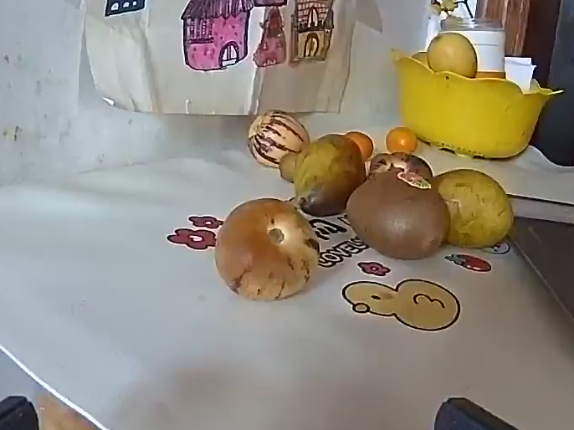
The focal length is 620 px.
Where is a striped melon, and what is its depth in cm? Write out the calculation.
Pixel: (277, 137)
Edges: (252, 151), (295, 118)
Size in the image = √((295 − 252)² + (151 − 118)²) = 54 px
Real size ≈ 4.7 cm
Distance from the camera = focal length × real size / size in the image = 620 × 4.7 / 54 = 54.0 cm
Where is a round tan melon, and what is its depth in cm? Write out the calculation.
Pixel: (266, 250)
Edges: (214, 249), (317, 249)
Size in the image = 317 − 214 = 103 px
Real size ≈ 4.8 cm
Distance from the camera = focal length × real size / size in the image = 620 × 4.8 / 103 = 28.9 cm
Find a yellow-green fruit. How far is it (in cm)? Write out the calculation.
Pixel: (475, 208)
Edges: (467, 169), (484, 248)
Size in the image = √((484 − 467)² + (248 − 169)²) = 81 px
Real size ≈ 5.4 cm
Distance from the camera = focal length × real size / size in the image = 620 × 5.4 / 81 = 41.3 cm
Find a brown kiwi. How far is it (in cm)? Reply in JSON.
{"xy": [398, 217], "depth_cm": 36.2}
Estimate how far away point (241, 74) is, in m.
0.540
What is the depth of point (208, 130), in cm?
54.2
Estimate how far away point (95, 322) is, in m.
0.265
